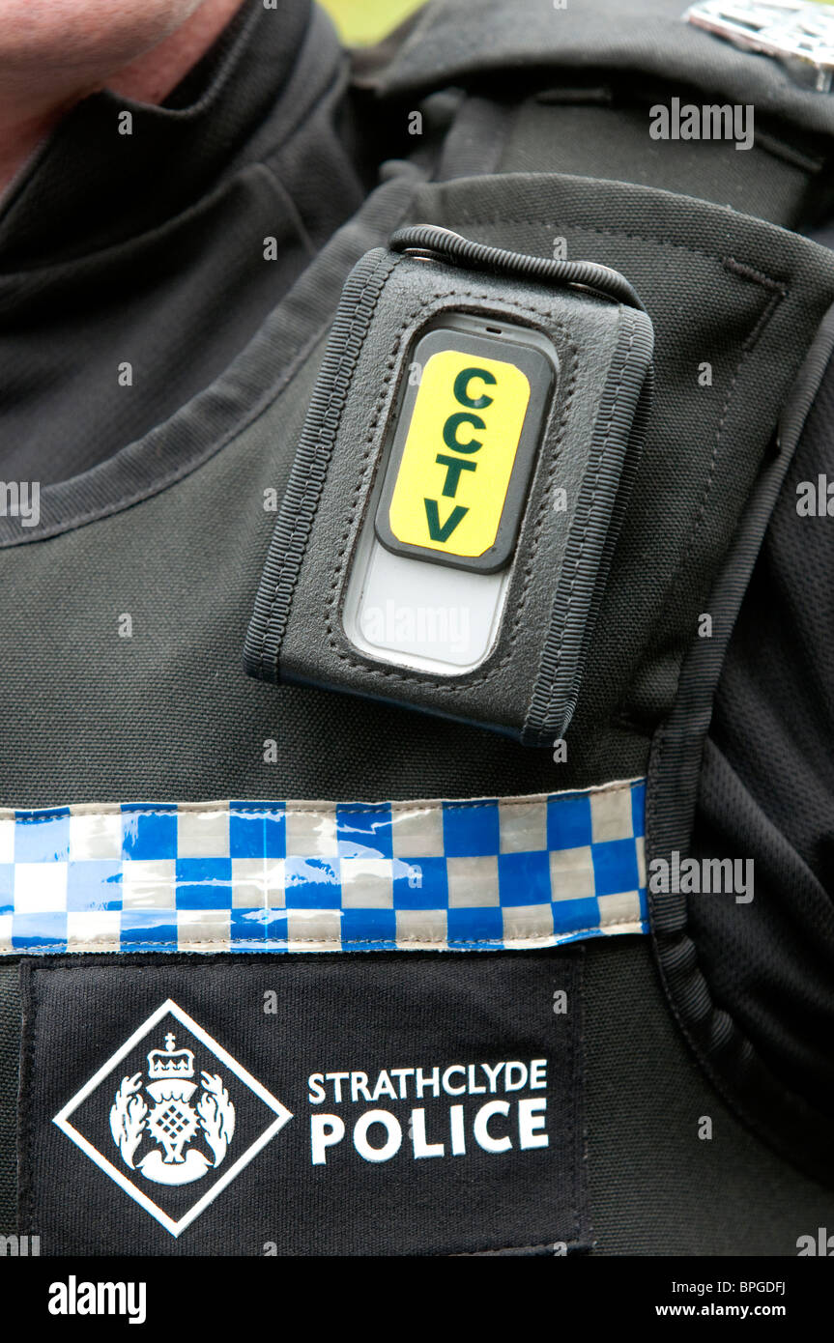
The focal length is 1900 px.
Q1. What's the grasp width for the thistle emblem located at [172, 1119] (cm)?
A1. In reality, the thistle emblem located at [172, 1119] is 3.1 centimeters wide.

Q2. What's the grasp width for the yellow cctv label located at [458, 454] (cm)?
A2. In reality, the yellow cctv label located at [458, 454] is 2.6 centimeters wide.

Q3. What's the grasp width for the black camera pouch located at [459, 484] (cm)?
A3. In reality, the black camera pouch located at [459, 484] is 7.8 centimeters wide.

Q4. How far back from the lens is the coiled black cable located at [512, 262] (cm)?
A4. The coiled black cable located at [512, 262] lies at roughly 45.1 centimeters from the camera.

Q5. please estimate depth for the thistle emblem located at [172, 1119]
Give it in cm.
A5. The picture puts the thistle emblem located at [172, 1119] at a depth of 46.7 centimeters.

Q6. How long is it, the coiled black cable located at [512, 262] (cm)?
A6. The real-world length of the coiled black cable located at [512, 262] comes to approximately 5.9 centimeters.

